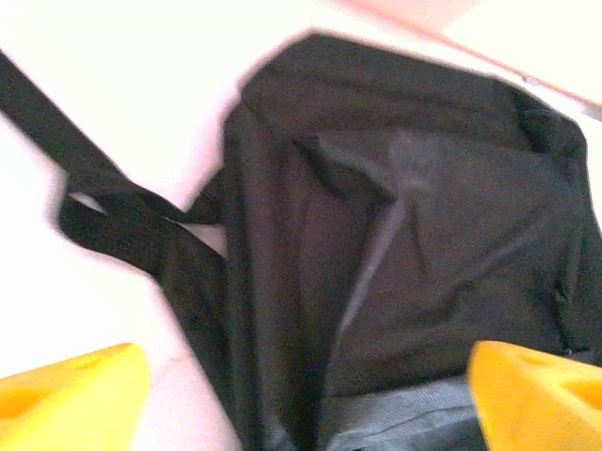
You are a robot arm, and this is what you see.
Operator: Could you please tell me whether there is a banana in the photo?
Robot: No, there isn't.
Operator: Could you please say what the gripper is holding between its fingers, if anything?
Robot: Nothing, as far as can be seen.
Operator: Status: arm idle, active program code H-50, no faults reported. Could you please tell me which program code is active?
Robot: H-50
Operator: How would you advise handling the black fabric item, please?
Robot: Grip a fold of the cloth gently and lift slowly so that the strap doesn't snag.
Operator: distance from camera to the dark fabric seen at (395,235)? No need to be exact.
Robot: 22 cm
